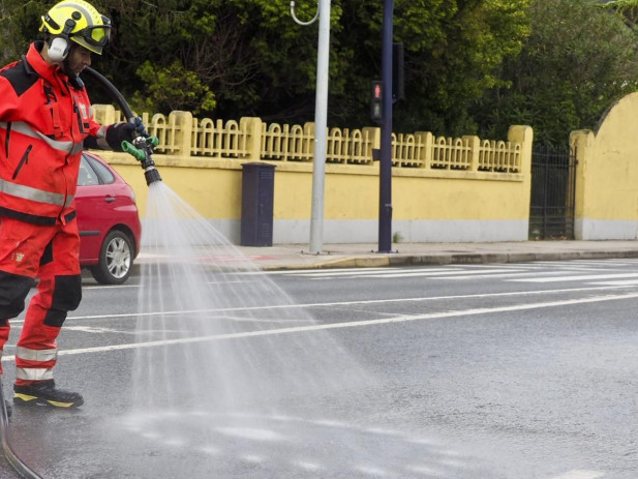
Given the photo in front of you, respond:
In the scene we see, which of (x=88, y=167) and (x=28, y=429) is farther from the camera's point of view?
(x=88, y=167)

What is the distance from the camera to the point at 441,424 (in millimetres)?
6155

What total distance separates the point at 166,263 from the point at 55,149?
1.00 meters

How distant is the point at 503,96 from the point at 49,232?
28.5 metres

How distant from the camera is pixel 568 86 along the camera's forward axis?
108 feet

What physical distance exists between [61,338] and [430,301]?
498 centimetres

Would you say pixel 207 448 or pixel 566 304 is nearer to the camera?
pixel 207 448

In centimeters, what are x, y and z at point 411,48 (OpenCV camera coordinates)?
(186, -387, 2487)

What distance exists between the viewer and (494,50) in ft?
93.7

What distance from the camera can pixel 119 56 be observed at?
24437mm

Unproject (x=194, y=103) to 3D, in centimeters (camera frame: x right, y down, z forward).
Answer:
(-244, -267, 2413)

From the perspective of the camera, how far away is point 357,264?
19.3 meters

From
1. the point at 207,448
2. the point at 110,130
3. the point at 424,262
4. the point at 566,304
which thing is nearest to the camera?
the point at 207,448

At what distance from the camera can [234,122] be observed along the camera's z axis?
21786mm

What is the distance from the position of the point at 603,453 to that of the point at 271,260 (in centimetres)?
1276

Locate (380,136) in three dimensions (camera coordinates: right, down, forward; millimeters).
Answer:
(1174, -1991, 23655)

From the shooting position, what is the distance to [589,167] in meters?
29.6

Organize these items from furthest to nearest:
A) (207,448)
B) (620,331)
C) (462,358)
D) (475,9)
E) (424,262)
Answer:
(475,9) > (424,262) > (620,331) > (462,358) > (207,448)

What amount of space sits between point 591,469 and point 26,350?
2809 millimetres

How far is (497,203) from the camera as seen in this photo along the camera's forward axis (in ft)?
89.1

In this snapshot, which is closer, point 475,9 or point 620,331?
point 620,331

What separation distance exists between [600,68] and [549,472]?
29973mm

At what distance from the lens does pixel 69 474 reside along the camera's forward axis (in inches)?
191
